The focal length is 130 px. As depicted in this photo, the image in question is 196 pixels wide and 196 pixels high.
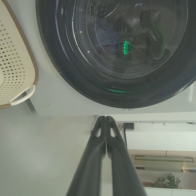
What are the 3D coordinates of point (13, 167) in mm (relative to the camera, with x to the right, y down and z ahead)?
(-330, 272, 512)

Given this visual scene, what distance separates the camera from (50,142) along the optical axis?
75.3 cm

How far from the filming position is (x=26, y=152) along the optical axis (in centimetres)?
58.2

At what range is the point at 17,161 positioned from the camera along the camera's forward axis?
535 mm

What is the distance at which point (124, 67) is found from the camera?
460 millimetres

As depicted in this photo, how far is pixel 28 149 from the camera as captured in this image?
59.5 centimetres

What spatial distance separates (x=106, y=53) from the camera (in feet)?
1.61

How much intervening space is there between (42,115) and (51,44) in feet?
1.11

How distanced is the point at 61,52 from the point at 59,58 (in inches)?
0.82

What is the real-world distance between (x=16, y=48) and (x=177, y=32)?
1.634ft

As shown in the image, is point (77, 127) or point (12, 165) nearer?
point (12, 165)

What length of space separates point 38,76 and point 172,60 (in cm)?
44.3

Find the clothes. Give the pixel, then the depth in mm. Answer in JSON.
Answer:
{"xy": [106, 34], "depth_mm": 492}

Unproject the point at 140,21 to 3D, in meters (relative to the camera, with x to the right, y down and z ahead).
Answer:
(0.134, -0.238, 0.419)

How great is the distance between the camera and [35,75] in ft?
1.58

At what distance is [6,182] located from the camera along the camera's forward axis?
1.554 ft

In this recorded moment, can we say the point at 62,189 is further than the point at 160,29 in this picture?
Yes

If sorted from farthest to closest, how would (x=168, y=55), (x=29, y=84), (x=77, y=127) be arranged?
(x=77, y=127) → (x=29, y=84) → (x=168, y=55)
